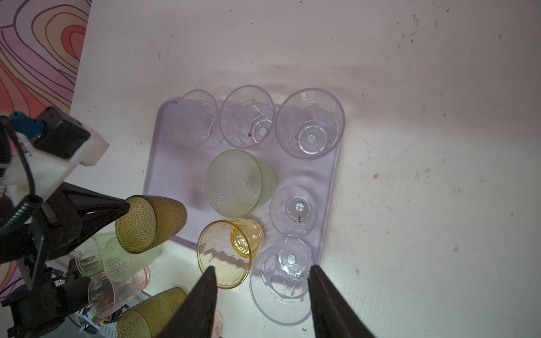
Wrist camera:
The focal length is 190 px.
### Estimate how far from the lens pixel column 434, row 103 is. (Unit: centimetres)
26.4 centimetres

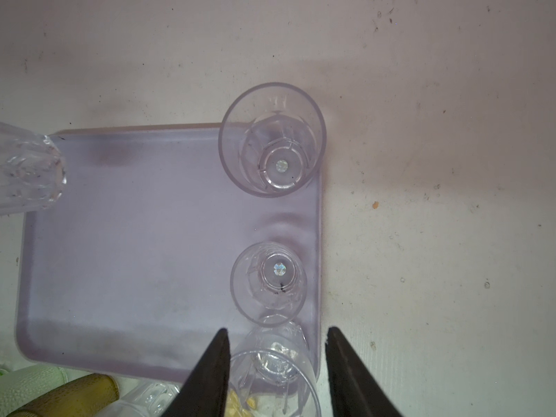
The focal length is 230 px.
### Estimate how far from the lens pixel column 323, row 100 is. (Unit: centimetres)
26.6 centimetres

